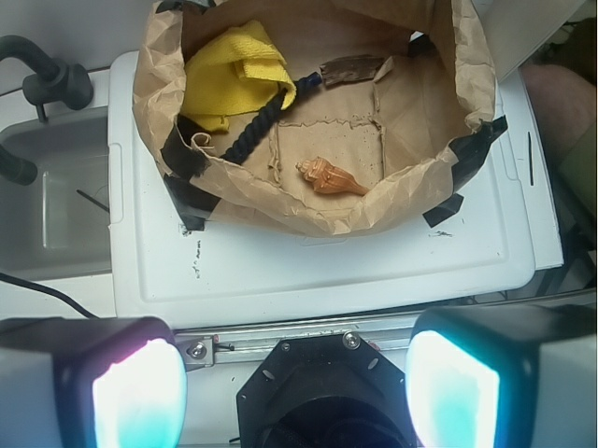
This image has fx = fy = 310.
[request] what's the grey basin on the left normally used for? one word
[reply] Washing
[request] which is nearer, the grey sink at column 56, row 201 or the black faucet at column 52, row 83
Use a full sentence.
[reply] Of the two, the grey sink at column 56, row 201 and the black faucet at column 52, row 83, the one nearest the camera is the black faucet.
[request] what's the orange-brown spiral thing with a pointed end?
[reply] a seashell
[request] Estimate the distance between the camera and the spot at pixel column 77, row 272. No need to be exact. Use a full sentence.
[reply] The estimated depth of the spot at pixel column 77, row 272 from the camera is 310 millimeters.
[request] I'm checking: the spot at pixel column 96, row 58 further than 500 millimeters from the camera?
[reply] no
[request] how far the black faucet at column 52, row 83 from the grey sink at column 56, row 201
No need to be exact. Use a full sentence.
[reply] distance from the black faucet at column 52, row 83 to the grey sink at column 56, row 201 is roughly 157 millimeters
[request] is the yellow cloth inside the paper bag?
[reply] Yes, the yellow cloth is in the bag.
